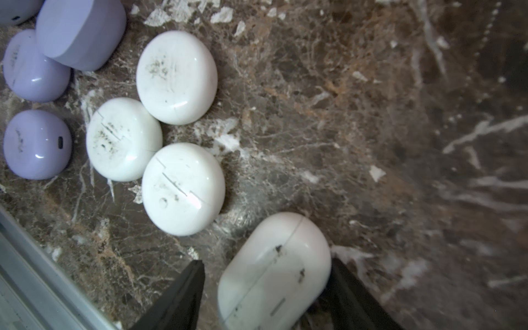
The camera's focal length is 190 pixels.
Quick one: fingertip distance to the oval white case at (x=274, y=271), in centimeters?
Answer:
1.6 cm.
